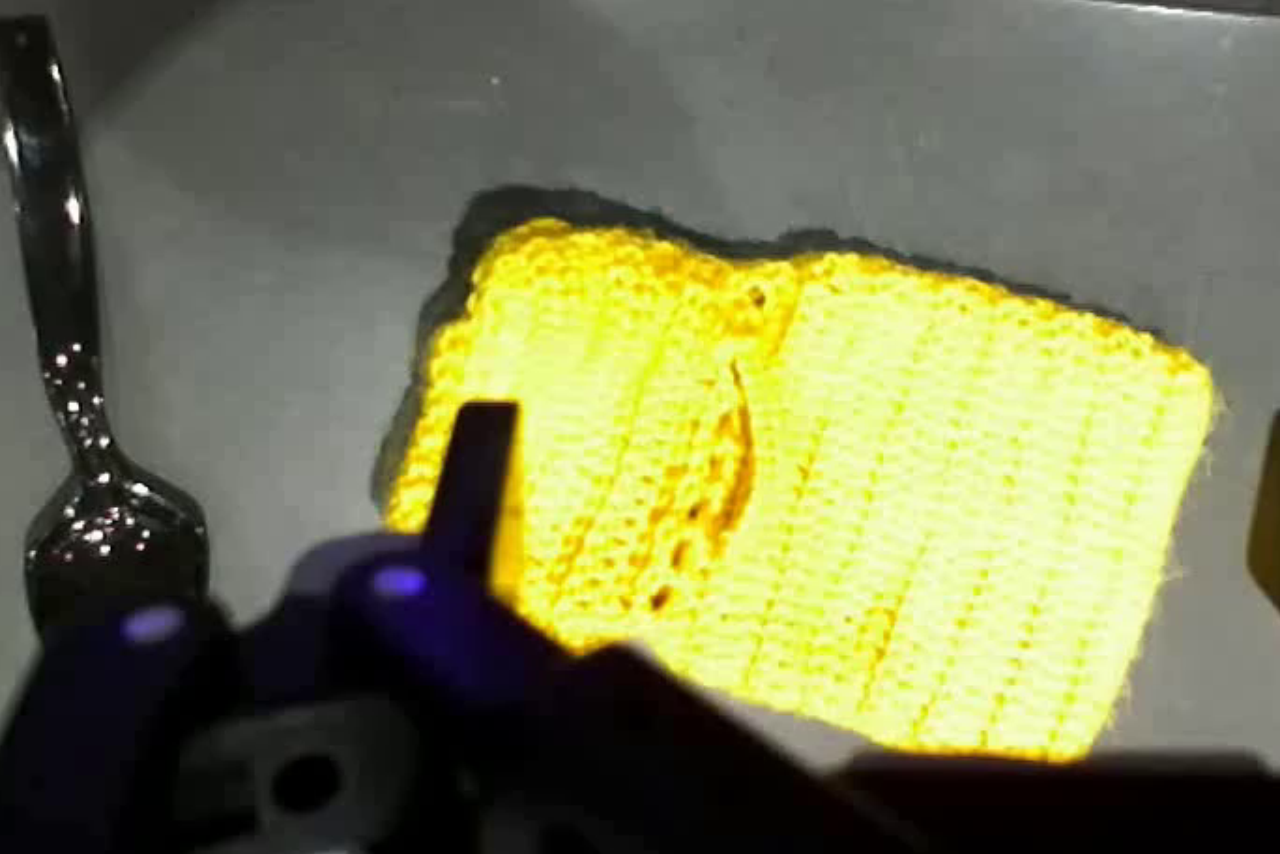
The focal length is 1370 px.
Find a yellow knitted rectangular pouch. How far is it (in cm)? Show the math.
Position in the image: (856, 448)
Edges: (427, 357), (1158, 580)
Span in the image = √((1158 - 427)² + (580 - 357)²) = 764 px
Actual span ≈ 27.4 cm
Depth = focal length × actual span / span in the image = 1370 × 27.4 / 764 = 49.1 cm
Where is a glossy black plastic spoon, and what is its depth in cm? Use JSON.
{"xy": [115, 532], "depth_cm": 44.8}
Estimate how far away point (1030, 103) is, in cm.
48.9
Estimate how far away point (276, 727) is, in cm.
11.0
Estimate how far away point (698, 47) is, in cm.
46.9
